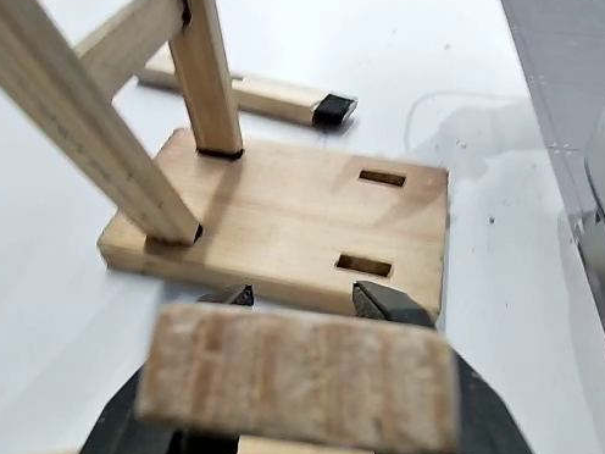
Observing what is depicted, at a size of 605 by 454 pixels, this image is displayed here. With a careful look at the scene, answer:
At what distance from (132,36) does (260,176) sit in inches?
5.31

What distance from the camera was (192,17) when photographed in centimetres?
23.8

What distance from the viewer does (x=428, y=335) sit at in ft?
0.175

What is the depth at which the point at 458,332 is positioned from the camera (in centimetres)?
24.6

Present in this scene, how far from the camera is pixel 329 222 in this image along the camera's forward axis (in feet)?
0.905

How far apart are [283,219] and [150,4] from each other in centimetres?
14.8

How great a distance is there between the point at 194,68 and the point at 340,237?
6.02 inches

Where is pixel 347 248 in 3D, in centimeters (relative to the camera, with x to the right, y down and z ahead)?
(3.1, 1.5, 26.0)

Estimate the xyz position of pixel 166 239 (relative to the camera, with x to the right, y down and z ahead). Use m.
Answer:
(-0.094, 0.009, 0.252)

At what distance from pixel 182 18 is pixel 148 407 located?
0.243m

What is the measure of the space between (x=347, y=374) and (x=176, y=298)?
9.13 inches

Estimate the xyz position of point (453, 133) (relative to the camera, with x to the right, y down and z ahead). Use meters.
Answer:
(0.143, -0.087, 0.369)

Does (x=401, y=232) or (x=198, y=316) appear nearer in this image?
(x=198, y=316)

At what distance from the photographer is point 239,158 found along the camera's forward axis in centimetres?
32.0

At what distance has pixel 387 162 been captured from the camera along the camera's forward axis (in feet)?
1.030

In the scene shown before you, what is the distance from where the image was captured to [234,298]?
0.085 meters

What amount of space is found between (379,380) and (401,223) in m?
0.233

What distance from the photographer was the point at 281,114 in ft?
1.243

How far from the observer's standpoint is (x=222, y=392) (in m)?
0.049

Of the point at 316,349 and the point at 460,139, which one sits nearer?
the point at 316,349
